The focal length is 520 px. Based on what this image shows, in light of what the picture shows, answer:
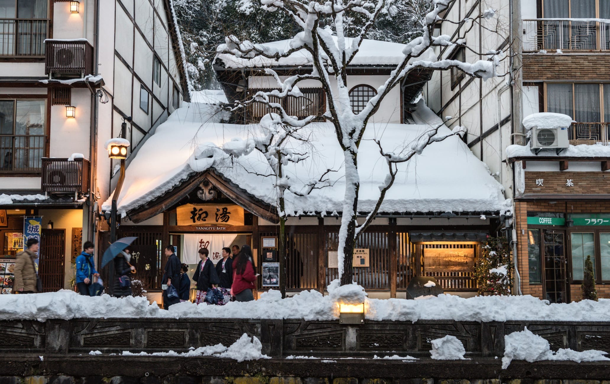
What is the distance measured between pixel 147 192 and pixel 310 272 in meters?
5.16

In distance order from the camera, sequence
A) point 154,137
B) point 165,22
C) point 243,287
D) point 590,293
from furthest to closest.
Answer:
point 165,22
point 154,137
point 590,293
point 243,287

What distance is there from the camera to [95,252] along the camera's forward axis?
14867 mm

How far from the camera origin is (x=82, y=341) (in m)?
7.99

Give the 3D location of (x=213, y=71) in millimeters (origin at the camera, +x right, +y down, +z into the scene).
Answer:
(-5588, -7334, 31688)

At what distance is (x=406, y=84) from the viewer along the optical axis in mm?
20297

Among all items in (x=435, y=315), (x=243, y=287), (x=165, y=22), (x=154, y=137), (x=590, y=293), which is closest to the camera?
(x=435, y=315)

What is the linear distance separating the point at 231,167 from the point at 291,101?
6.17m

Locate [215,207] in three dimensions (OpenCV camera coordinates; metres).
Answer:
(-2.62, 0.46, 15.30)

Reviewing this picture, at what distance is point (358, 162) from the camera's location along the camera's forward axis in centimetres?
1680

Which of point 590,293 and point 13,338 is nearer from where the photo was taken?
point 13,338

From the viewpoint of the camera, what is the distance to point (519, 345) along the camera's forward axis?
7.64 meters

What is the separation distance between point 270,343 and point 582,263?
35.8ft

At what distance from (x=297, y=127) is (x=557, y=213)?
8492mm

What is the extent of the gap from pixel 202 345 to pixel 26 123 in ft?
35.6

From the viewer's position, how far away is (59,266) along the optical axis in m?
15.6

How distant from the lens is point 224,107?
11688 mm

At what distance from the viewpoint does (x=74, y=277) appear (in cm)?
1516

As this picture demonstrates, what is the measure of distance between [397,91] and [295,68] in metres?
5.17

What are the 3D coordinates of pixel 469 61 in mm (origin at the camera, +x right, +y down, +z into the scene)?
(5709, -4547, 18094)

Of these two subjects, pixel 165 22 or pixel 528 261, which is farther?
pixel 165 22

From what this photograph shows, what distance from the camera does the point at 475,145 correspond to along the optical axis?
1812cm

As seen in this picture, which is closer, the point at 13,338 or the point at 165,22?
the point at 13,338
